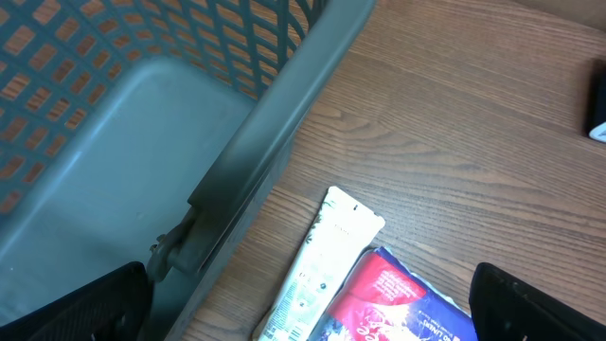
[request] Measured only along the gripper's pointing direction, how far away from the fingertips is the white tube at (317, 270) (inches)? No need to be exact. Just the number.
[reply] 7
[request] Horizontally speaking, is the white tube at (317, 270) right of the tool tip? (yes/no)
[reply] Yes
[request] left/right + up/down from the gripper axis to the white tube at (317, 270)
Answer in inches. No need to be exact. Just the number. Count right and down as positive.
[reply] (1, 7)
